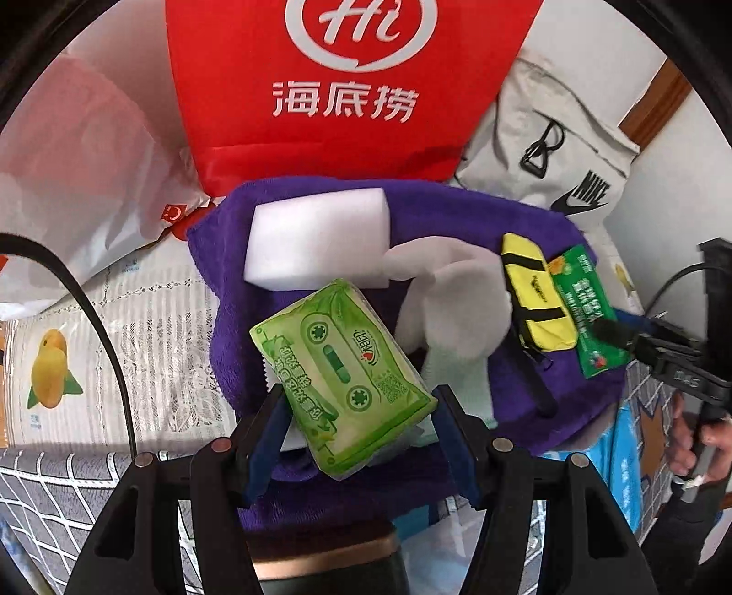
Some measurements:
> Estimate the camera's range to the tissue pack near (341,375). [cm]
Around 10.4 centimetres.
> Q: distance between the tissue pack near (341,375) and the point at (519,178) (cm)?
About 24.8 centimetres.
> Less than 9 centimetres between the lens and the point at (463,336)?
Nope
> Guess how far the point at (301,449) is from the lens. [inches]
4.7 inches or so.
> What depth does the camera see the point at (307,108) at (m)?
Depth: 0.144 metres.
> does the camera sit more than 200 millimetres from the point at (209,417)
Nope
